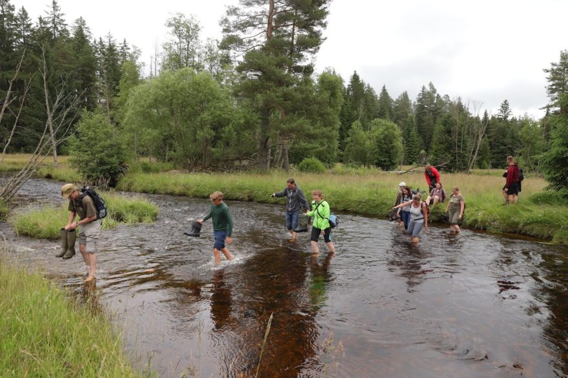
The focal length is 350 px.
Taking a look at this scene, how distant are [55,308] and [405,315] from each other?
17.9 feet

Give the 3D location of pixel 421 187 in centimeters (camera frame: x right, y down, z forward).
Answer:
(747, -9, 1923)

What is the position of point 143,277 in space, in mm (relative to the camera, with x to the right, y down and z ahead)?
(-3112, 1967, 7824)

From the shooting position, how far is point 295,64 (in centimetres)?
2939

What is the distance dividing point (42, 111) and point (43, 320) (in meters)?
54.0

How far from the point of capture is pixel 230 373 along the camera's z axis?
14.5 ft

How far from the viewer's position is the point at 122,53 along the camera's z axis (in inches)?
2537

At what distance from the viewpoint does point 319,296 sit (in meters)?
7.03

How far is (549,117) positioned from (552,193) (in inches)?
167

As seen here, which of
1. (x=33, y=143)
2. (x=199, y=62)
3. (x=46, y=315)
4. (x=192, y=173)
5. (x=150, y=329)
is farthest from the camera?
(x=33, y=143)

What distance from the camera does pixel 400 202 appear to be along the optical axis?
13195 millimetres

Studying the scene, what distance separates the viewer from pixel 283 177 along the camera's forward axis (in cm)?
2491

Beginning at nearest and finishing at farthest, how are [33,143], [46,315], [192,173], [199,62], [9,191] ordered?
[46,315] < [9,191] < [192,173] < [199,62] < [33,143]

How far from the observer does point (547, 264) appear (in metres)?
9.39

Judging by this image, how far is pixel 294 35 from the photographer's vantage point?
96.7 feet

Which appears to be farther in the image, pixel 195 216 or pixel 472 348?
pixel 195 216

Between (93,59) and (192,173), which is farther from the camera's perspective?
(93,59)

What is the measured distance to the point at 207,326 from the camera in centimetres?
566

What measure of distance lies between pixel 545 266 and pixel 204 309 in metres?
8.74

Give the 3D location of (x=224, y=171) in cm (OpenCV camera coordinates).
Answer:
(-533, -154, 3184)

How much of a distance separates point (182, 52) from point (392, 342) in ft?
144

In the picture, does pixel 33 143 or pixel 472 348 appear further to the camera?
pixel 33 143

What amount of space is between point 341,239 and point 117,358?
924 cm
